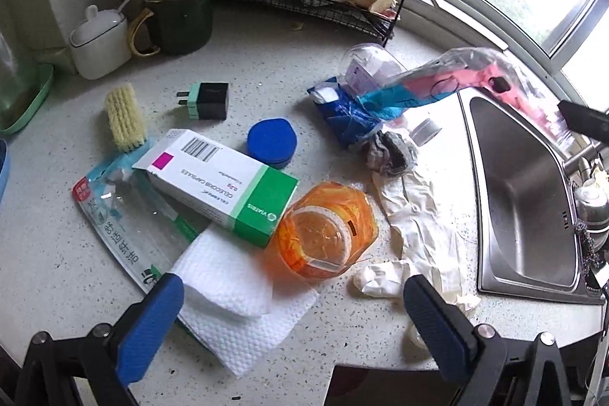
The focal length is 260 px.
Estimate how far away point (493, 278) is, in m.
0.206
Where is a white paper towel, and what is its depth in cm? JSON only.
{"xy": [237, 309], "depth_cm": 13.7}
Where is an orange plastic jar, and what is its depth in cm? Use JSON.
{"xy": [324, 230], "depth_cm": 15.1}
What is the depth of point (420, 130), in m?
0.230
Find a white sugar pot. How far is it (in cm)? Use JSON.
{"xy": [99, 39], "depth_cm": 18.2}
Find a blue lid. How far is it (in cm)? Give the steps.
Position in the image: (272, 142)
Endpoints: (249, 130), (295, 149)
Size in pixels = √((295 − 249)² + (149 − 130)²) = 50 px
True size ≈ 4.2 cm
Depth = focal length × true size ÷ size in pixels = 260 × 4.2 ÷ 50 = 21.8 cm
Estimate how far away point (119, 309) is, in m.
0.151
